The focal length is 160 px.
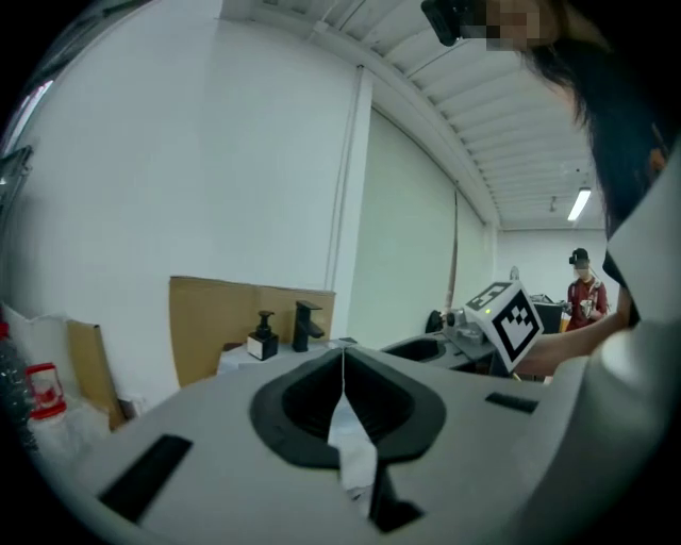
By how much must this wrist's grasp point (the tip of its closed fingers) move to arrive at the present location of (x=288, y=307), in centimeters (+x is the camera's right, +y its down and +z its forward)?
(-20.2, 7.9, 45.3)

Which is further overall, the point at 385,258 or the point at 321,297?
the point at 385,258

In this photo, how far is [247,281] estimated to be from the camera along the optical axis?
509 millimetres

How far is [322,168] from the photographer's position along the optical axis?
64.6 centimetres

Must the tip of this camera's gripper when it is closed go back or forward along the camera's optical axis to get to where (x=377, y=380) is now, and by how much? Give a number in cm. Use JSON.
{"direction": "back", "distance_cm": 4.0}

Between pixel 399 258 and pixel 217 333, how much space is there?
1.205m

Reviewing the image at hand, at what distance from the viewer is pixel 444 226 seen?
5.409 feet

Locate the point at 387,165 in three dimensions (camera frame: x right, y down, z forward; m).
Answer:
(0.361, -0.831, 1.103)

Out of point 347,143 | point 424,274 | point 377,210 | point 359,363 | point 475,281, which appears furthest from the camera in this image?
point 475,281

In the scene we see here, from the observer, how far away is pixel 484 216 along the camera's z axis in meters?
2.498

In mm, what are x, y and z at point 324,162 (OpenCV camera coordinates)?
(-81, -496, 646)

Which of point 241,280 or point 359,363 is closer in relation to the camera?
point 359,363

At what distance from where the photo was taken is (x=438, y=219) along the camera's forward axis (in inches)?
62.01

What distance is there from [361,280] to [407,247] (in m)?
0.557

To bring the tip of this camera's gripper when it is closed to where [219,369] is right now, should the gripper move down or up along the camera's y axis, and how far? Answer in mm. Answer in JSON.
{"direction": "down", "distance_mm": 194}

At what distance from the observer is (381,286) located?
111.1cm

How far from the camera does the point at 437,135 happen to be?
122.9cm

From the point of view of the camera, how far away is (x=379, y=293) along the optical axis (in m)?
1.102

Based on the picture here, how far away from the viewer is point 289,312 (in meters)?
0.565

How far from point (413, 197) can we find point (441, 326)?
1.342 meters

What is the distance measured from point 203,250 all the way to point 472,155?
290.5 cm

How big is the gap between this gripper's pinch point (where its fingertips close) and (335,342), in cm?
56.5

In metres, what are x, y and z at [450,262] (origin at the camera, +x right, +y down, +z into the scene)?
(1.371, -0.109, 1.796)

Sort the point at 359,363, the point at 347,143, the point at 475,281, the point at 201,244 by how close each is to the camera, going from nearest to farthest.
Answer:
the point at 359,363 → the point at 201,244 → the point at 347,143 → the point at 475,281

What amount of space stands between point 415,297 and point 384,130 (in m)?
1.514

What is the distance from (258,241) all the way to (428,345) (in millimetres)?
574

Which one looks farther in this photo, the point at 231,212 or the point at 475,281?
the point at 475,281
